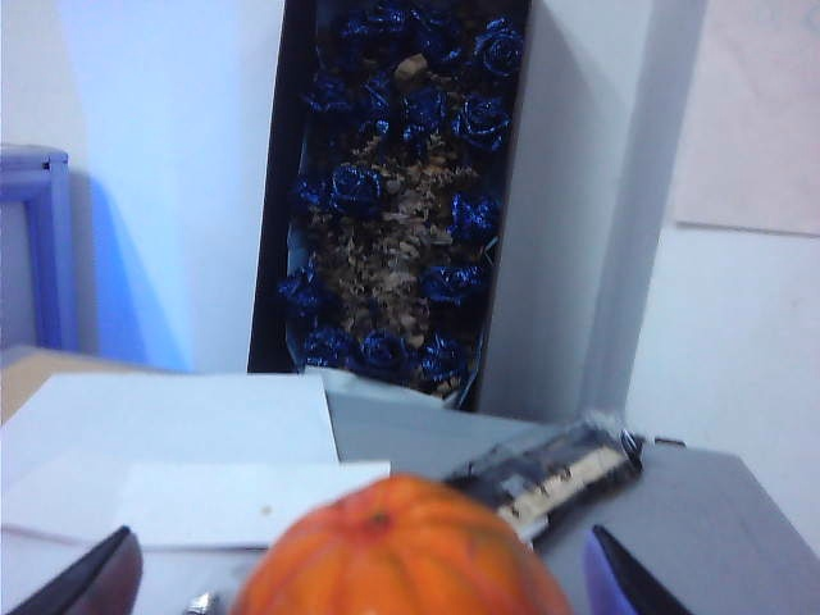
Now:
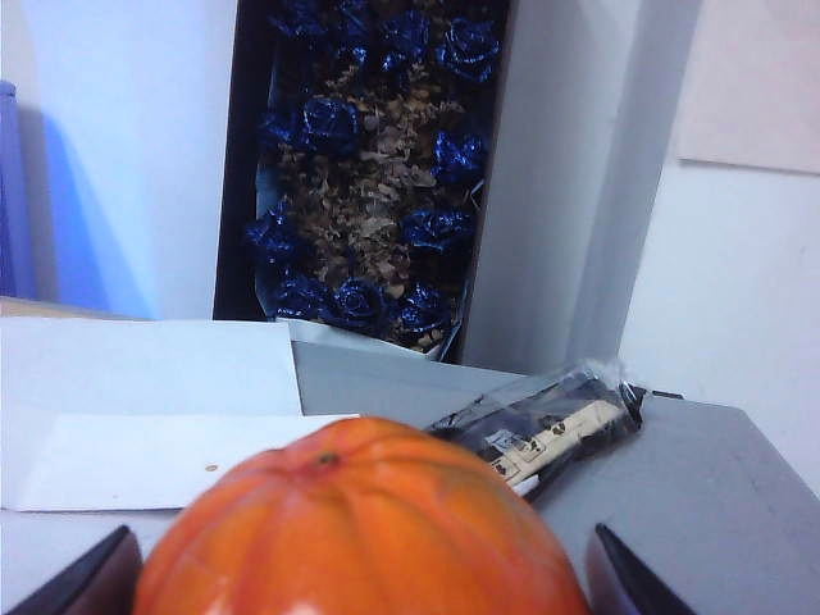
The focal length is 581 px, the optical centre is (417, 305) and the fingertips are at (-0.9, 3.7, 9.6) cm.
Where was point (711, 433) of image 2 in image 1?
[708, 478]
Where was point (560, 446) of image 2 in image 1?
[567, 492]
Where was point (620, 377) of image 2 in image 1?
[622, 426]
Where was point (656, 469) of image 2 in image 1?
[657, 512]
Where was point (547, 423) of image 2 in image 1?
[555, 470]
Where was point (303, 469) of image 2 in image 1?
[361, 527]
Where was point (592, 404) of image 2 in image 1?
[596, 452]
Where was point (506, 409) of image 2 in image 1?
[519, 458]
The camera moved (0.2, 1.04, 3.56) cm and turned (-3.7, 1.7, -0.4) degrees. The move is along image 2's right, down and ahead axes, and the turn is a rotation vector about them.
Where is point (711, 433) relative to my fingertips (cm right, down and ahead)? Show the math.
Match in image 1: (708, 478)
Lens distortion: small
Corrected for the turn = (708, 478) rotated by (3.7, -1.7, 0.4) degrees = (681, 438)
Disparity in x = 681 − 711 = -30 px
Pixels from centre = 681 − 417 = 264 px
Depth = (focal length × move right − pixels from centre × move ahead) ÷ disparity = (581 × 0.2 − 264 × 3.56) ÷ (-30) = (116.2 − 939.84) ÷ (-30) = -823.64 ÷ (-30) = 27.5 cm
Right of the camera = (x − centre x) × depth ÷ focal length = (711 − 417) × 27.5 ÷ 581 = 13.9 cm
Down from the camera = (y − centre y) × depth ÷ focal length = (433 − 305) × 27.5 ÷ 581 = 6.1 cm
Offset = (right, down, depth) − fingertips = (13.9, 6.1, 27.5) − (-0.9, 3.7, 9.6) = (14.8, 2.4, 17.9) cm
If I closed now, would that point be between the fingertips? no
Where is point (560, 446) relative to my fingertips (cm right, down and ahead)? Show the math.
Match in image 1: (567, 492)
Lens distortion: small
Corrected for the turn = (567, 492) rotated by (3.7, -1.7, 0.4) degrees = (545, 451)
Disparity in x = 545 − 560 = -15 px
Pixels from centre = 545 − 417 = 128 px
Depth = (focal length × move right − pixels from centre × move ahead) ÷ disparity = (581 × 0.2 − 128 × 3.56) ÷ (-15) = (116.2 − 455.68) ÷ (-15) = -339.48 ÷ (-15) = 22.6 cm
Right of the camera = (x − centre x) × depth ÷ focal length = (560 − 417) × 22.6 ÷ 581 = 5.6 cm
Down from the camera = (y − centre y) × depth ÷ focal length = (446 − 305) × 22.6 ÷ 581 = 5.5 cm
Offset = (right, down, depth) − fingertips = (5.6, 5.5, 22.6) − (-0.9, 3.7, 9.6) = (6.5, 1.8, 13.0) cm
If I closed now, would that point be between the fingertips? no
